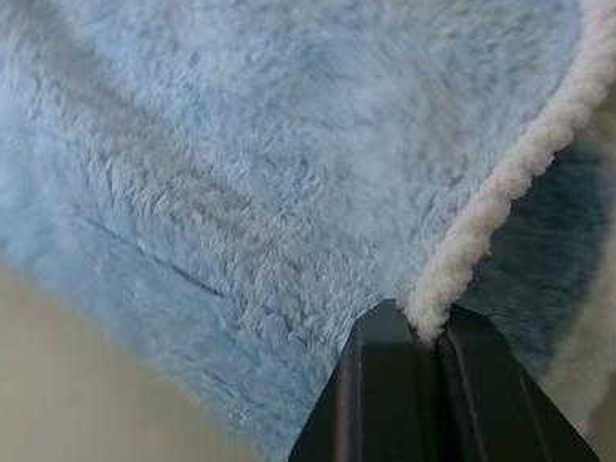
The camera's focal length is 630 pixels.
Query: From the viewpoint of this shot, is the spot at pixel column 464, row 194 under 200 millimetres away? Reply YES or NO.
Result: YES
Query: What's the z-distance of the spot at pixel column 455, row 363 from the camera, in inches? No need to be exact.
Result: 3 inches.
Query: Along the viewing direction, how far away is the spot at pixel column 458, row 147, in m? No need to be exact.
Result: It's 0.10 metres away.
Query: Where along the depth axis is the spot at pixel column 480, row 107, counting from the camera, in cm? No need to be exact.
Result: Around 10 centimetres.
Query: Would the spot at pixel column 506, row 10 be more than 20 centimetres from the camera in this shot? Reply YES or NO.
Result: NO
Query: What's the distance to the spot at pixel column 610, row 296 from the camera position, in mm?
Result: Maybe 92 millimetres.
